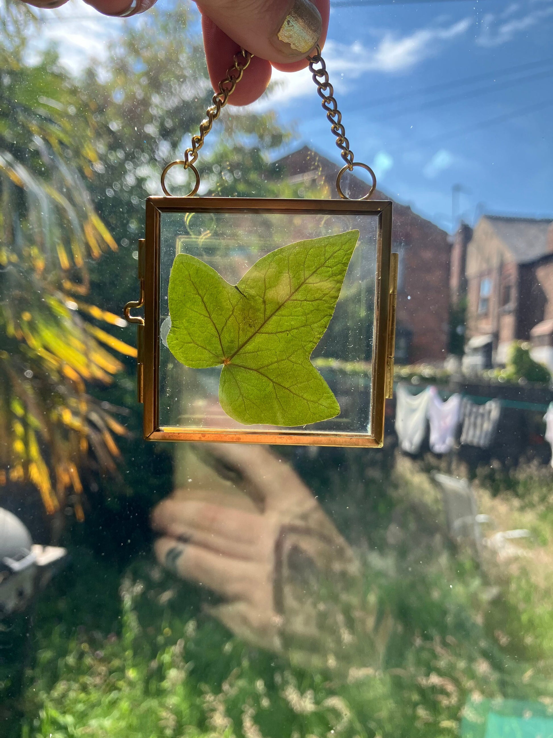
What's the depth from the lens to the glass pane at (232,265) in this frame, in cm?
18.3 centimeters
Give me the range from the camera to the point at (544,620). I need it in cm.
27.0 centimeters
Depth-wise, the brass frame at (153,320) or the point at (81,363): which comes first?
the brass frame at (153,320)
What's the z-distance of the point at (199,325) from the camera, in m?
0.182 meters
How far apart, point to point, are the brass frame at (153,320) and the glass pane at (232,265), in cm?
2.8 centimeters
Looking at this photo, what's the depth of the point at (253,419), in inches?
7.3 inches
